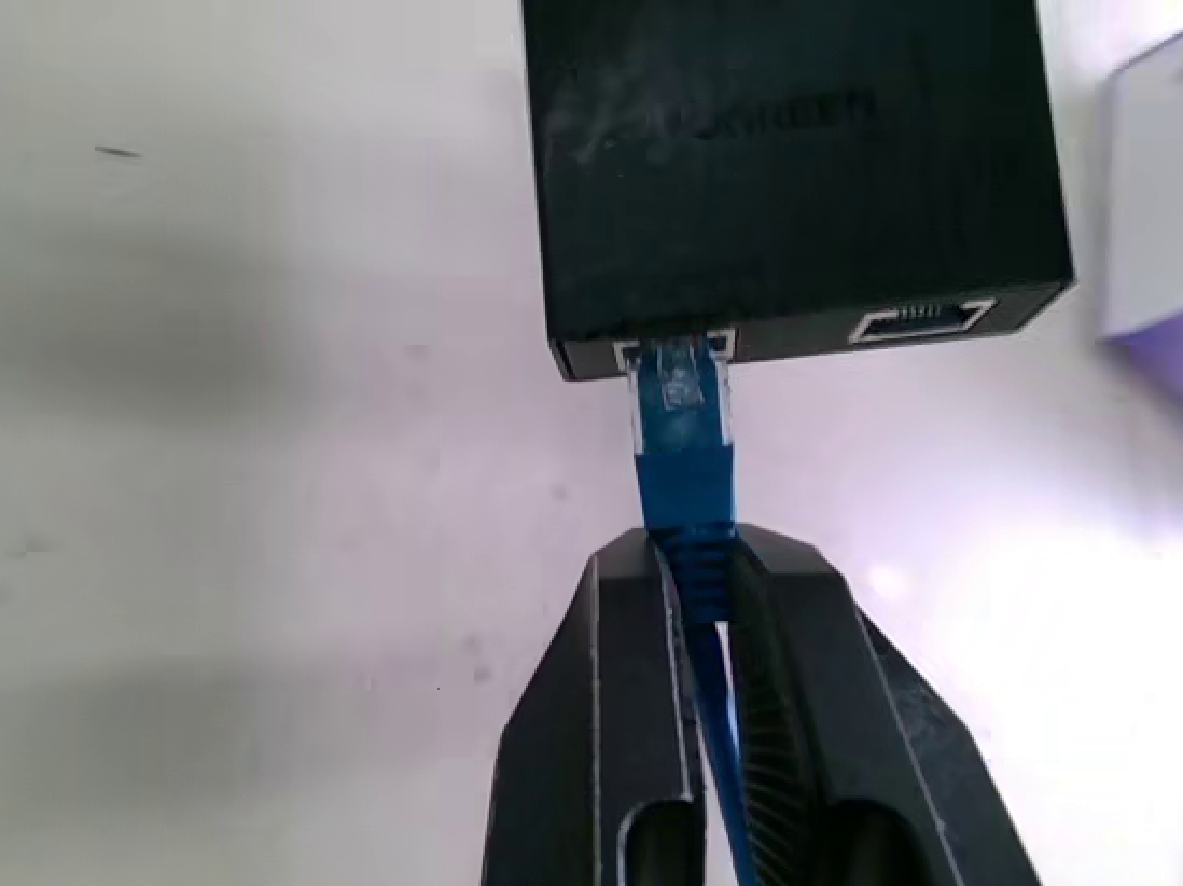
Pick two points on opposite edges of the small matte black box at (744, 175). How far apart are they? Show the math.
Real size: about 5.0 cm
Edges: (539, 191), (1054, 151)
Size in pixels = sqrt((1054 - 539)^2 + (191 - 151)^2) = 517 px
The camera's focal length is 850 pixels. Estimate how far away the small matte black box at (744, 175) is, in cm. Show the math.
Distance = focal length * real size / size in pixels = 850 * 5.0 / 517 = 8.2 cm
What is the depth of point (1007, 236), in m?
0.081
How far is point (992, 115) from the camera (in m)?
0.080
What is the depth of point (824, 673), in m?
0.068
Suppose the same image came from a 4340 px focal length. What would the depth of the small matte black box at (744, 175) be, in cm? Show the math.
Distance = focal length * real size / size in pixels = 4340 * 5.0 / 517 = 42.0 cm
